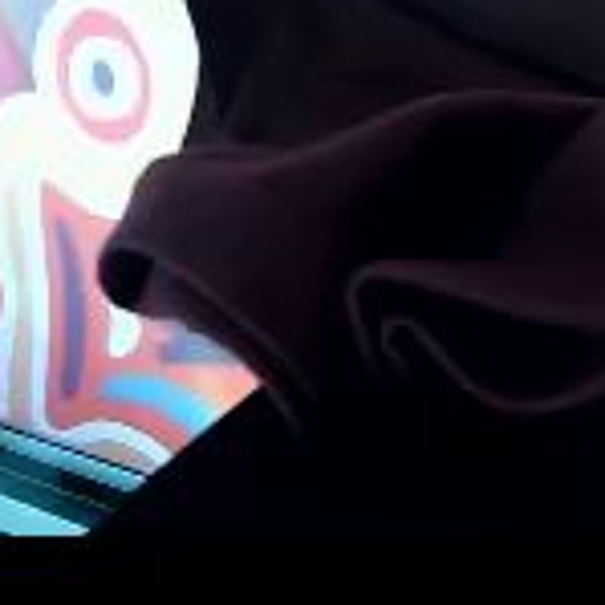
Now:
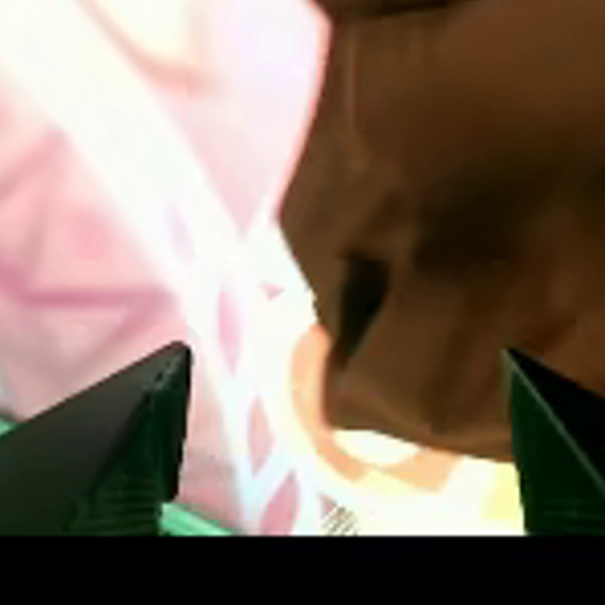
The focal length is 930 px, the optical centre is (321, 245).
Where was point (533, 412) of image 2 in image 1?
on the gripper
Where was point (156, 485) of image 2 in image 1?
on the gripper
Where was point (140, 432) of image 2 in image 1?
on the gripper
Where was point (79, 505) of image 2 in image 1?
on the gripper
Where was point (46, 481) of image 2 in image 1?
on the gripper
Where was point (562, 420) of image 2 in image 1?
on the gripper
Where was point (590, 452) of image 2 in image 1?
on the gripper
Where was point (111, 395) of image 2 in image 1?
on the gripper
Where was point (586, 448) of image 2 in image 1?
on the gripper
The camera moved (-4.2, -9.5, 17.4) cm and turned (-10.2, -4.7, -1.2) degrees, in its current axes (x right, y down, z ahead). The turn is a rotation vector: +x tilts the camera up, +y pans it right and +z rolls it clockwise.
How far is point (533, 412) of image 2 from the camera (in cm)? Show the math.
Same point in image 1: it moves with the camera, so can't triangulate
Depth: about 14.5 cm
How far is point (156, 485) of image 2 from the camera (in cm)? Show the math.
Same point in image 1: it moves with the camera, so can't triangulate
Depth: about 15.1 cm
